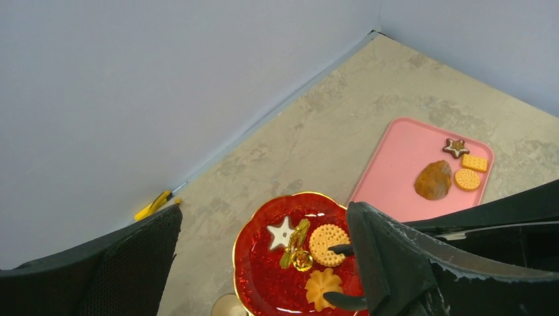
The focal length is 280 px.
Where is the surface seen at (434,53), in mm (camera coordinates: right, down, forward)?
(421, -298, 782)

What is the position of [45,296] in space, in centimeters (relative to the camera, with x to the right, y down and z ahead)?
(-5.4, 3.1, 6.4)

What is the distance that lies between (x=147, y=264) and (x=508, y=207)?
0.202 metres

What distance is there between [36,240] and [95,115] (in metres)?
0.281

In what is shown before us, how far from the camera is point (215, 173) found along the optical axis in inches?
26.86

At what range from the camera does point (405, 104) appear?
27.57 inches

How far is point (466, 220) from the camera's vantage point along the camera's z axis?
0.184 metres

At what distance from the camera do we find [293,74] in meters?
0.747

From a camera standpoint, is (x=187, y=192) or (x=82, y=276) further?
(x=187, y=192)

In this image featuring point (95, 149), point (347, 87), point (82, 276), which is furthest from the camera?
point (347, 87)

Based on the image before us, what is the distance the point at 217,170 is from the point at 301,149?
20.8 centimetres

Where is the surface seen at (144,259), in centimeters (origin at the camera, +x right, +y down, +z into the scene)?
(-5.3, 3.8, 10.8)

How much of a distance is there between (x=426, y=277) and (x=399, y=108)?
684mm

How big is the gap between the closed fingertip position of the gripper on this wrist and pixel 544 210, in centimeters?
15.4

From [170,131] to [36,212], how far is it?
0.894ft

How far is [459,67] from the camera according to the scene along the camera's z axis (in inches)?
29.38

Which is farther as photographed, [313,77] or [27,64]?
[313,77]

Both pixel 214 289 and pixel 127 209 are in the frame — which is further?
pixel 127 209

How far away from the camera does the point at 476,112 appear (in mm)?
658

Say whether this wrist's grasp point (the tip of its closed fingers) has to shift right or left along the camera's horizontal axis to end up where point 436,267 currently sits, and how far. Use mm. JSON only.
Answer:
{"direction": "right", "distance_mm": 47}

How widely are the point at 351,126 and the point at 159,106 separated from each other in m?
0.430

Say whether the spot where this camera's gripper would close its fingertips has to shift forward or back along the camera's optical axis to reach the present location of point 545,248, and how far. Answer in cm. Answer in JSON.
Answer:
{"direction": "forward", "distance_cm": 2.1}

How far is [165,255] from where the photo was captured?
0.127m

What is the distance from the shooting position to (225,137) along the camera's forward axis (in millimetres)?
713

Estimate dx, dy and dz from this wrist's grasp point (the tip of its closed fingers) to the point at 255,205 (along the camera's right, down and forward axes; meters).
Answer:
(-0.054, 0.074, 0.477)

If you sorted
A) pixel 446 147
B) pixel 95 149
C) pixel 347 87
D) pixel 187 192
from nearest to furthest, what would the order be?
1. pixel 95 149
2. pixel 446 147
3. pixel 187 192
4. pixel 347 87

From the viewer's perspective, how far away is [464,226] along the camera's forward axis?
0.182 m
